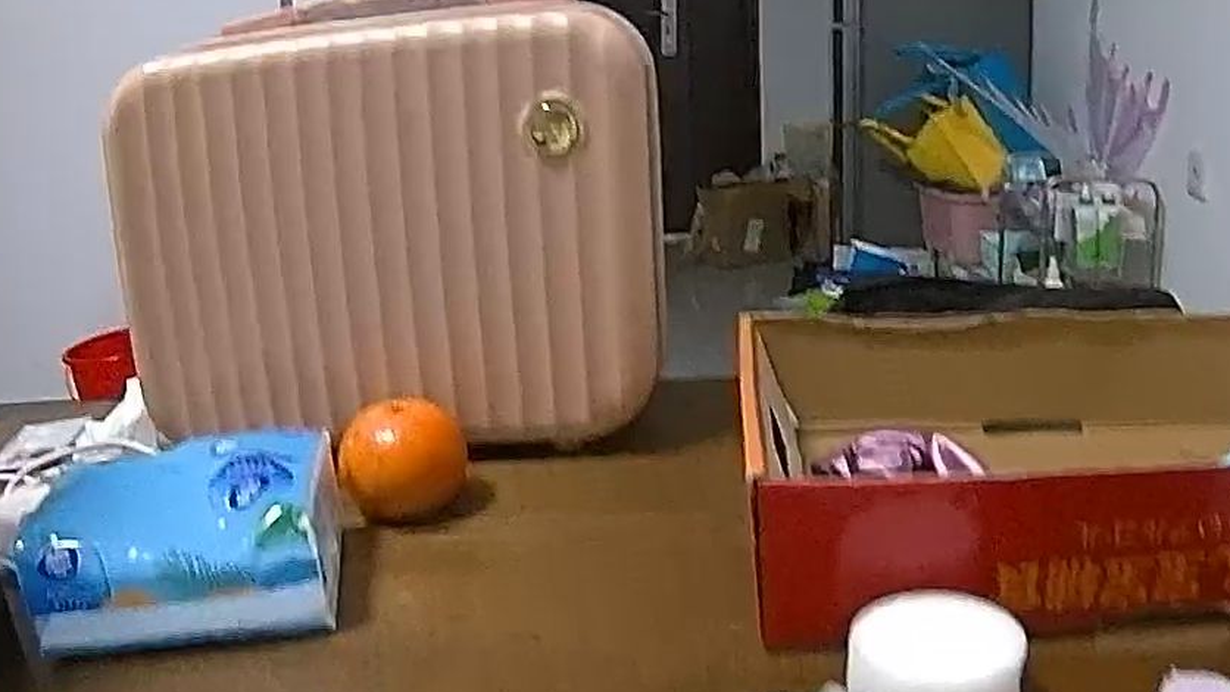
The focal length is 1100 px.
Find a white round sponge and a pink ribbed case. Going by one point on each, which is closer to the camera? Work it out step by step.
White round sponge: pixel (946, 655), depth ≈ 34.5 cm
Pink ribbed case: pixel (350, 209), depth ≈ 51.6 cm
Compare the depths: 34.5 < 51.6
Closer: white round sponge
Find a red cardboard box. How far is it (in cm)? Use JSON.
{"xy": [1111, 508], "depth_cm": 38.4}
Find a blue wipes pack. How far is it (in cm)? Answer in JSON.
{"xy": [187, 542], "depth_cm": 38.5}
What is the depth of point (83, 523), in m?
0.378
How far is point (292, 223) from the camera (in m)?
0.515
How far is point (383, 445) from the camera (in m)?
0.491
